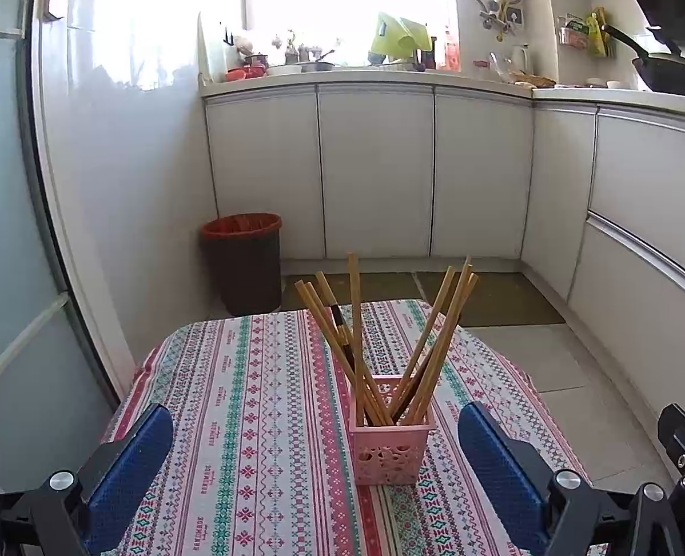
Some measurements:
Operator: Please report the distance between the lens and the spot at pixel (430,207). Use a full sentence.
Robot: The camera is separated from the spot at pixel (430,207) by 125.4 cm.
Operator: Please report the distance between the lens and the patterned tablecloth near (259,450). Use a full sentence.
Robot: The camera is separated from the patterned tablecloth near (259,450) by 36.9 cm.
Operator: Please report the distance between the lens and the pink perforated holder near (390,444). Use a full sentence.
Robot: The camera is separated from the pink perforated holder near (390,444) by 29.3 cm.
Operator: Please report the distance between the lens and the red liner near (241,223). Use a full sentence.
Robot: The camera is separated from the red liner near (241,223) by 119.7 cm.
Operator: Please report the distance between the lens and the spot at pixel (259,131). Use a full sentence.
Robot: The camera is separated from the spot at pixel (259,131) by 112.7 cm.
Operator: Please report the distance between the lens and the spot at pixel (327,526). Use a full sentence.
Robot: The camera is separated from the spot at pixel (327,526) by 28.3 cm.
